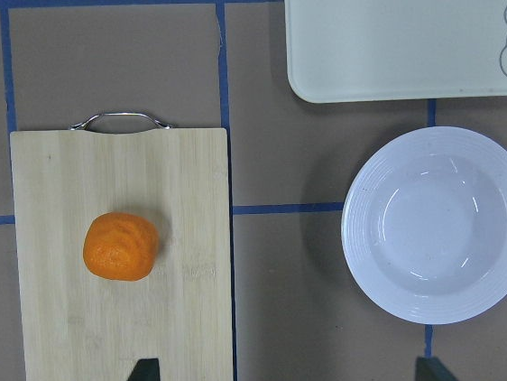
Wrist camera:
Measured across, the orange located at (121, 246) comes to 2.9 in.
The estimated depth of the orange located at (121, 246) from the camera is 16.7 in.
